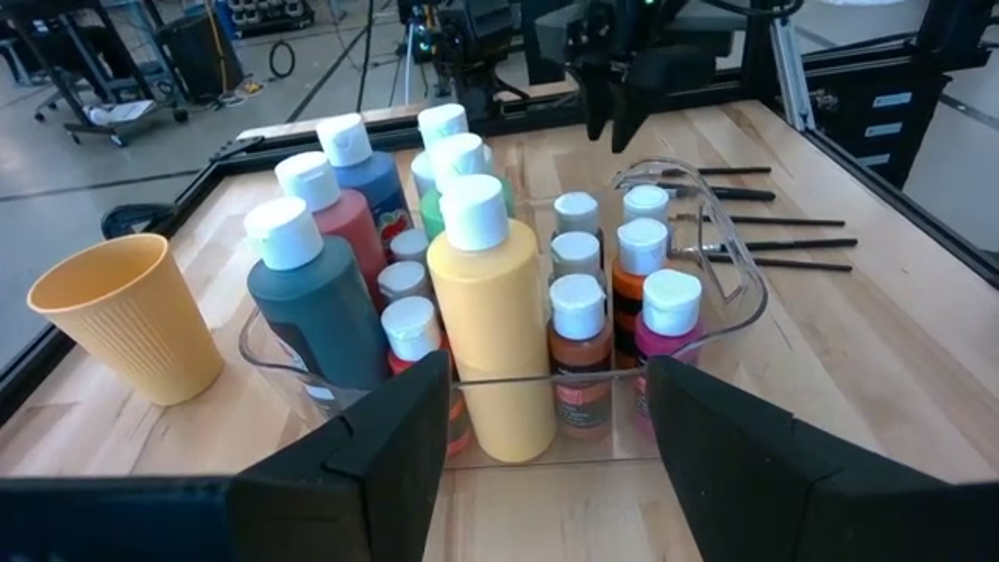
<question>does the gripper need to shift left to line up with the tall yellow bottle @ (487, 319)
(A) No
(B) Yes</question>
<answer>B</answer>
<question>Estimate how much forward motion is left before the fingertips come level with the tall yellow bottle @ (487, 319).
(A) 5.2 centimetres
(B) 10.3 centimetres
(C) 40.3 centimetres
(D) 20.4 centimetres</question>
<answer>B</answer>
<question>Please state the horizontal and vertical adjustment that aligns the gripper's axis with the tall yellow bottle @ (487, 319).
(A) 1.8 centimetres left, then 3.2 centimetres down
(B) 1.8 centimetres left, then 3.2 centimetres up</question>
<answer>A</answer>
